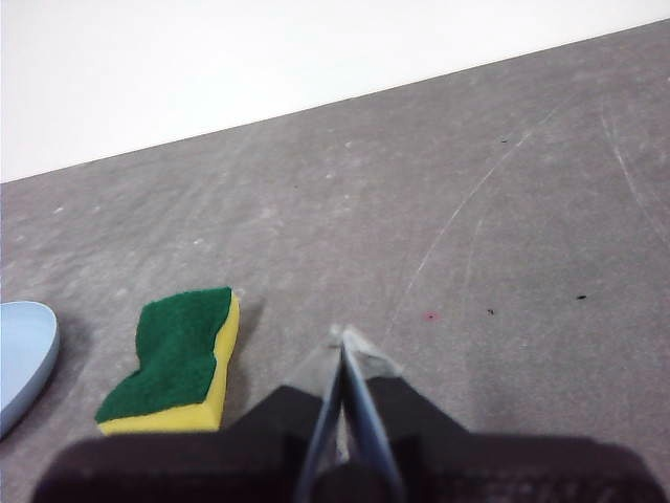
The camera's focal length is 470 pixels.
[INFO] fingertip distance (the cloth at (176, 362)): 7.2 inches.
